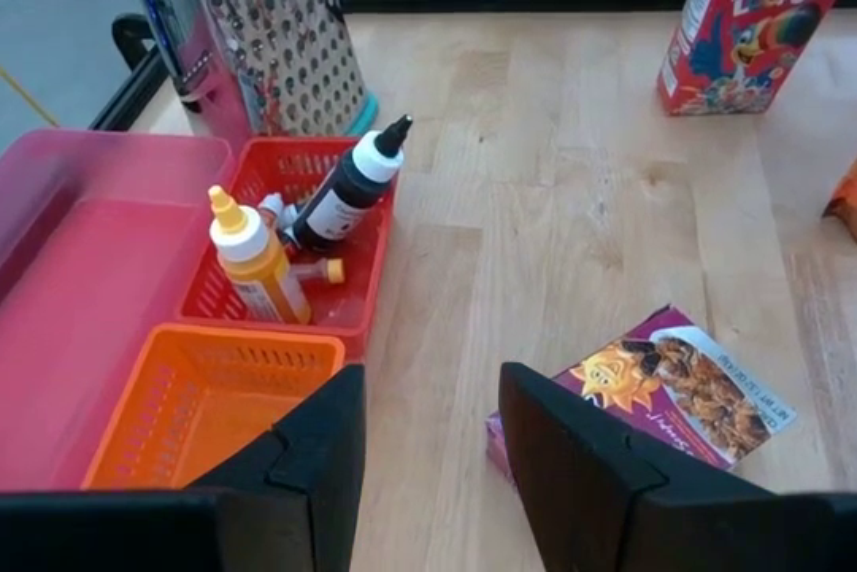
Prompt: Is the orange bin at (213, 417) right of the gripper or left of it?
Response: left

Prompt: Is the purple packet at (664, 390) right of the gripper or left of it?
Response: right

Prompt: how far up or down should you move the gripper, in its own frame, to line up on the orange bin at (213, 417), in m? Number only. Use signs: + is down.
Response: 0.120

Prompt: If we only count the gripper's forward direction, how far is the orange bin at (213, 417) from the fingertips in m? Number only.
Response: 0.166

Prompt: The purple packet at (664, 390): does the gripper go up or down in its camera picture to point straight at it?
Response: down

